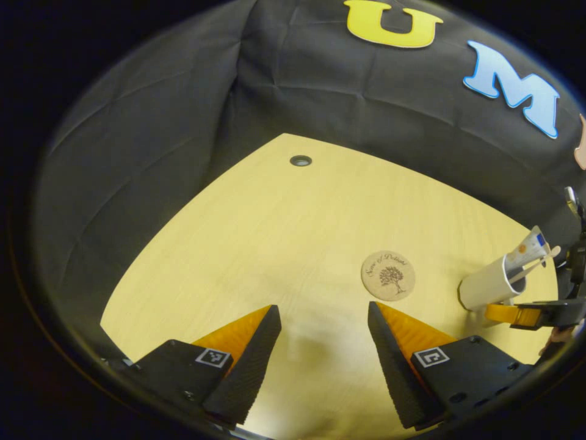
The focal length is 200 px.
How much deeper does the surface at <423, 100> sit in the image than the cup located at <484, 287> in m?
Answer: around 0.224 m
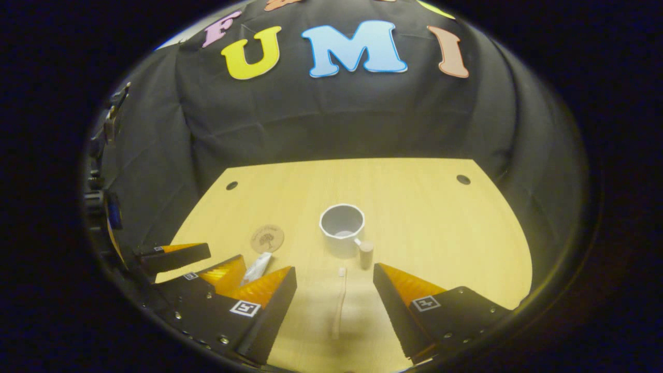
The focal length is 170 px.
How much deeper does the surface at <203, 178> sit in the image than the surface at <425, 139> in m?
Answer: around 0.309 m
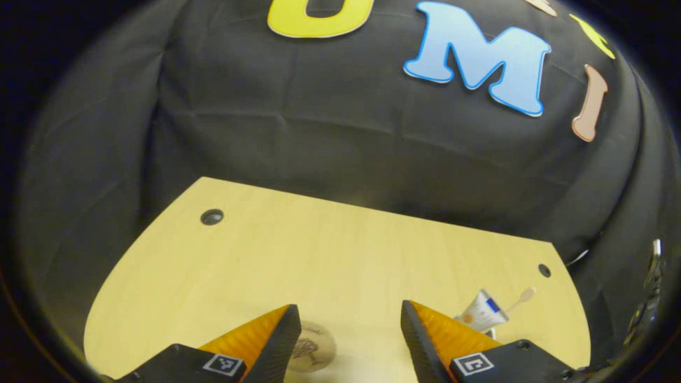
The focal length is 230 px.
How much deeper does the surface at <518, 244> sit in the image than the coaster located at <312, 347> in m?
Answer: around 0.261 m
